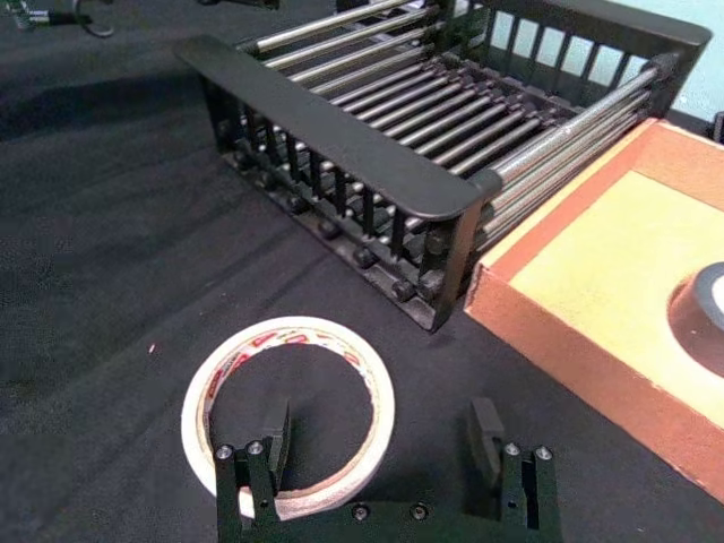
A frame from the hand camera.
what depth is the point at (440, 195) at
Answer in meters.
Maybe 0.170m.

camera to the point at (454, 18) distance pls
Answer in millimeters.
Roughly 397mm from the viewpoint.

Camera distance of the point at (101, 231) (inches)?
I'd say 11.2in.

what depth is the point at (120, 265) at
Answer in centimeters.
26.5cm or so.

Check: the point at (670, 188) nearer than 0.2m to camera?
No.

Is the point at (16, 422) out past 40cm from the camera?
No.

